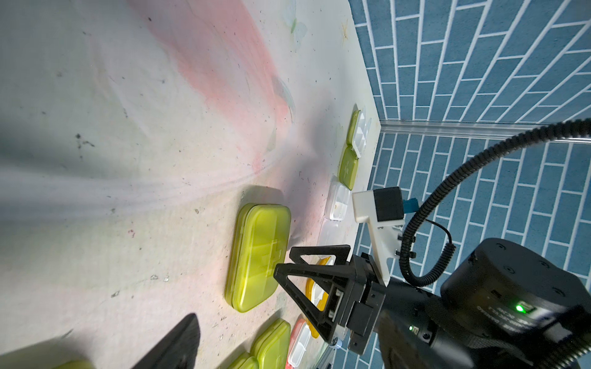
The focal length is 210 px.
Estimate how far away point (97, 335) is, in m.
0.11
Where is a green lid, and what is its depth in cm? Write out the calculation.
Position in the image: (261, 236)
Edge pixels: (249, 309), (266, 204)
Span in pixels = sqrt((266 - 249)**2 + (309 - 204)**2) = 106 px
Actual span ~ 10.1 cm
Distance = focal length * actual span / span in pixels = 210 * 10.1 / 106 = 20.0 cm
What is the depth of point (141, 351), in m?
0.14
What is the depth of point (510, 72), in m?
0.40
